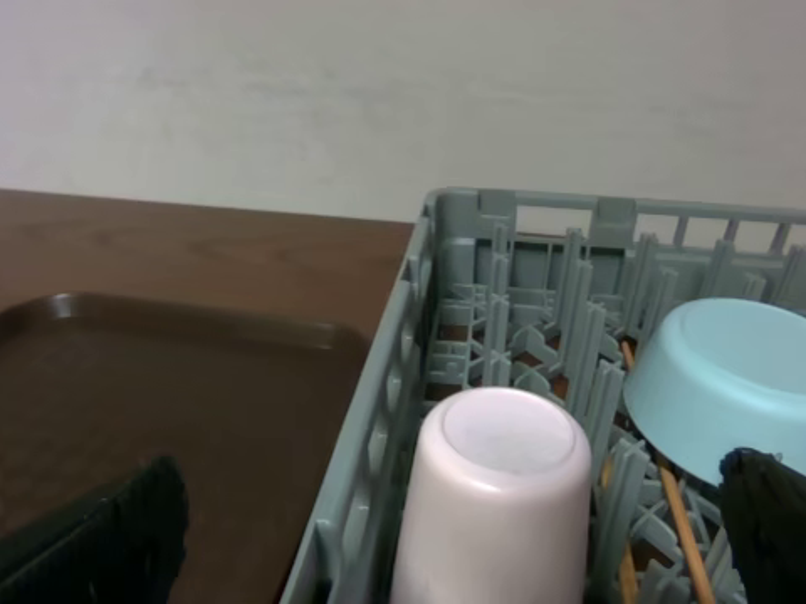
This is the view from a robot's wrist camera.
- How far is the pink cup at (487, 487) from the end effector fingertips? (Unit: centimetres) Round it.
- Looks like 6 cm.
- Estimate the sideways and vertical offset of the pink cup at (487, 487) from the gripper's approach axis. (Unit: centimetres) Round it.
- You'd move 1 cm right and 4 cm down.
